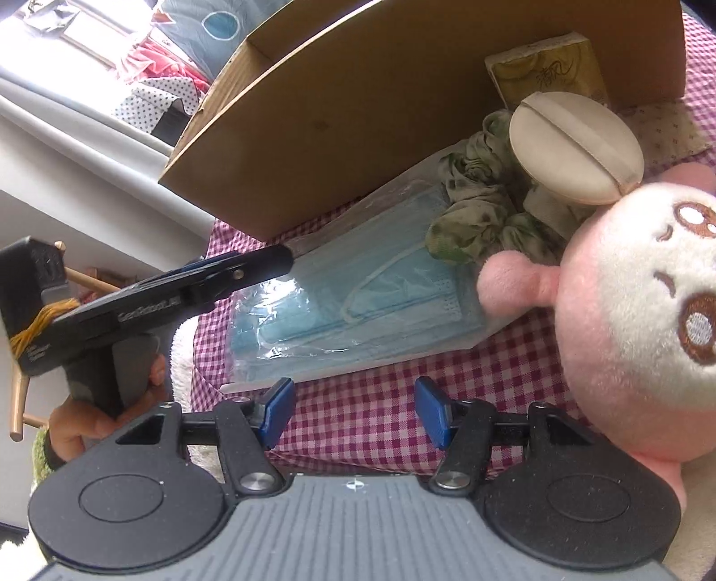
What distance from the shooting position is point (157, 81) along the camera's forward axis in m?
1.077

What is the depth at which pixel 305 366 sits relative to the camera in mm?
213

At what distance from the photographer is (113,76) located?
132.2cm

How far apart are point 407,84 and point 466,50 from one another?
3.9cm

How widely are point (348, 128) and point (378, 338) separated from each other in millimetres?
129

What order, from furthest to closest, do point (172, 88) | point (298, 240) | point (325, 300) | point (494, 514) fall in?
point (172, 88)
point (298, 240)
point (325, 300)
point (494, 514)

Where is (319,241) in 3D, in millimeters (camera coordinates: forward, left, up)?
(251, 28, 48)

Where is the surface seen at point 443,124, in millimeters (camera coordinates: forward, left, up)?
(179, -53, 110)

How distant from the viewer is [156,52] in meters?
1.289

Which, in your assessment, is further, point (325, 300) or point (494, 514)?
point (325, 300)

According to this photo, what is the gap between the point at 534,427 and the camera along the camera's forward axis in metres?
0.074

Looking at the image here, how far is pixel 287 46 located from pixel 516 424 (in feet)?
1.526

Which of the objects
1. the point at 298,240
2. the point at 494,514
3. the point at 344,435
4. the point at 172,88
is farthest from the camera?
the point at 172,88

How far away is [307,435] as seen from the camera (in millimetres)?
206

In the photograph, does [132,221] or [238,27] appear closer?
[132,221]

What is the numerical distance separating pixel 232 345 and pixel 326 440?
0.125 meters

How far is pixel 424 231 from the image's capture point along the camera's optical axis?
19.6 centimetres

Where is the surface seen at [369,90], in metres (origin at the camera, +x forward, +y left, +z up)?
(0.159, -0.008, 0.119)

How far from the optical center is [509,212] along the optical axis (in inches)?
5.79

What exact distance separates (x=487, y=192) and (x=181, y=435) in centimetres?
15.9

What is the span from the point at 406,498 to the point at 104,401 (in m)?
0.161

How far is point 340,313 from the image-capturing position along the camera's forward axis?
0.701 ft

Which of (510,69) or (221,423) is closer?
(221,423)
